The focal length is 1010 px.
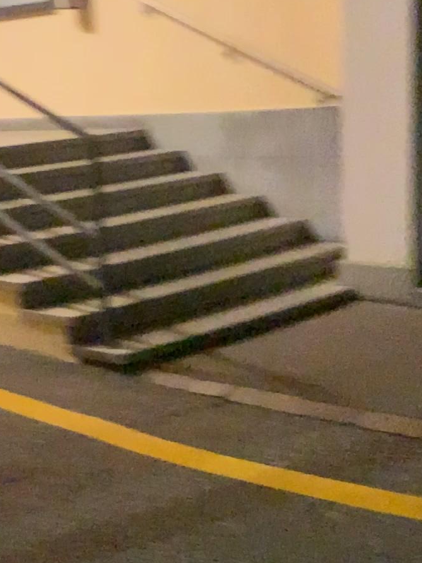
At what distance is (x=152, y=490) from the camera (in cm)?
343

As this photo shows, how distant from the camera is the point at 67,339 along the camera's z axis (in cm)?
478

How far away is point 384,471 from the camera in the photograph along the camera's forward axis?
11.5ft

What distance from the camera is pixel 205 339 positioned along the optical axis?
4.85m

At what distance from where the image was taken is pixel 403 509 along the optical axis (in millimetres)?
3221

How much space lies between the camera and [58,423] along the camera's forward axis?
13.2 feet

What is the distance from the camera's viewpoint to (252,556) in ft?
9.72

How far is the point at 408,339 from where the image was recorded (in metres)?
4.77
